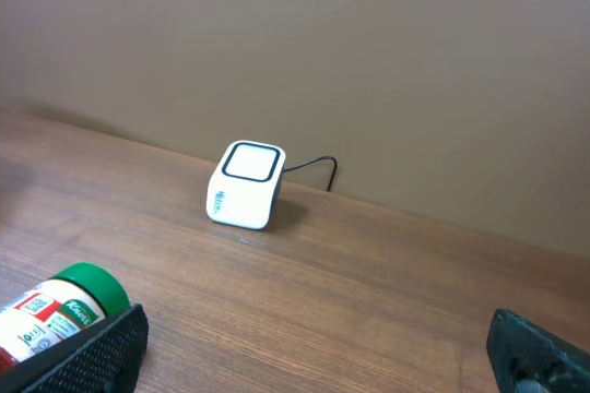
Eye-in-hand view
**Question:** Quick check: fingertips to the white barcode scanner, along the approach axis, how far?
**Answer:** ~0.390 m

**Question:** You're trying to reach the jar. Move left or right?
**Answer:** Left

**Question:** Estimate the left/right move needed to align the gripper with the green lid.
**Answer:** 0.182 m left

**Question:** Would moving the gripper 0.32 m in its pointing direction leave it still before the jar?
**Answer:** Nope

